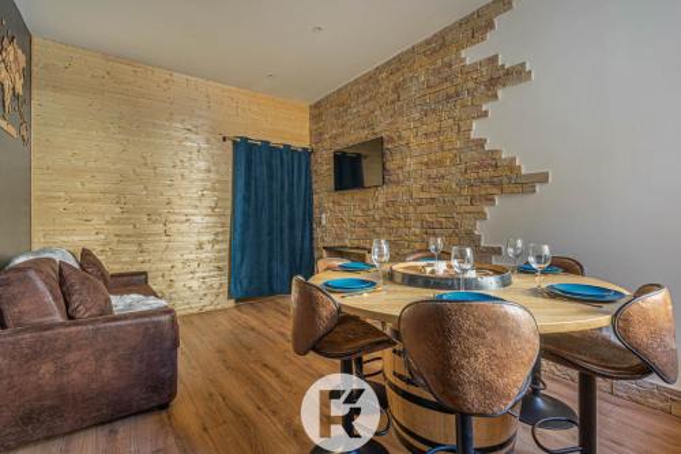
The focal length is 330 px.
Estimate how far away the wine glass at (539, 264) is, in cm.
148.5
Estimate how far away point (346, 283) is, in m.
1.56
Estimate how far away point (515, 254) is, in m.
1.80
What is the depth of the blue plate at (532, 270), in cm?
193.0
